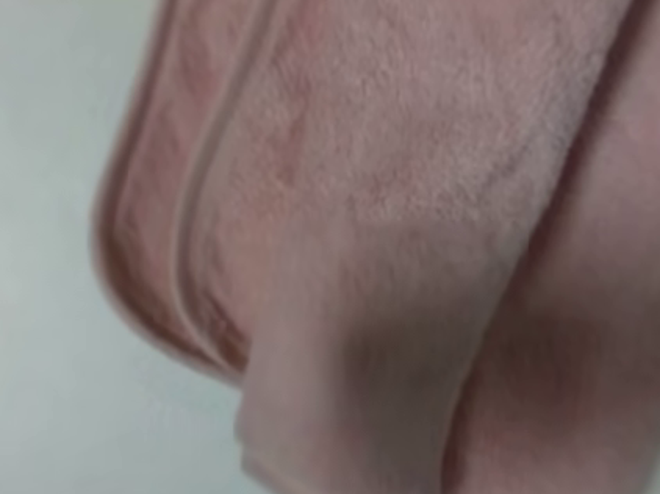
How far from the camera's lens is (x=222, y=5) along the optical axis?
0.251 m

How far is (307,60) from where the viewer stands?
247 mm

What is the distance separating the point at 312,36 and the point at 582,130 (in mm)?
72

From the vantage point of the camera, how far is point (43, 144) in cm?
25.7

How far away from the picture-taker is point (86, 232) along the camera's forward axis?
260 mm

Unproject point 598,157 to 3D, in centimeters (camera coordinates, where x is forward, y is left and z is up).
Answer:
(24.2, -6.7, 2.3)

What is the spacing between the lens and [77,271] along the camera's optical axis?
0.262 metres

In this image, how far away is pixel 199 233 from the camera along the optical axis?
0.834 ft

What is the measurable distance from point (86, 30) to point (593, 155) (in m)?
0.135

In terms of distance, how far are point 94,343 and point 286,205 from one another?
0.222 feet

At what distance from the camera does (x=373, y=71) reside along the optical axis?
237mm

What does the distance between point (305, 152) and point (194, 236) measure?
3.8 cm

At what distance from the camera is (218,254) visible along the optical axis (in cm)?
25.5

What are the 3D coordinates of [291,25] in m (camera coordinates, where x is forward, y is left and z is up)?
(0.246, 0.010, 0.056)

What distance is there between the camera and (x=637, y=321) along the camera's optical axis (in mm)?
248

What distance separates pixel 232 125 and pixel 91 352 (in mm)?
75

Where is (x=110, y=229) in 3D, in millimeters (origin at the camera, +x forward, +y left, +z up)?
(256, 59, 5)
